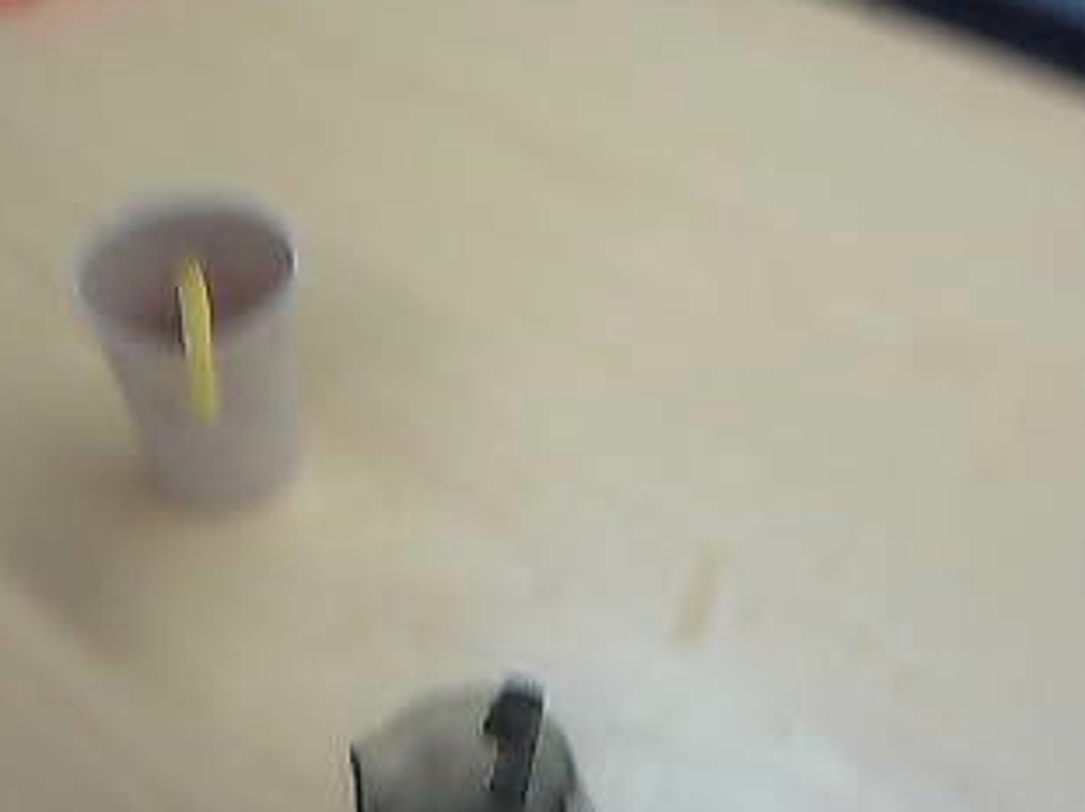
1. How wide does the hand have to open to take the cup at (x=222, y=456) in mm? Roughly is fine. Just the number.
61
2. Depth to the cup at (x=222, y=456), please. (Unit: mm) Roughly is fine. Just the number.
547
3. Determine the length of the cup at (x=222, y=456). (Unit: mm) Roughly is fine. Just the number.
107
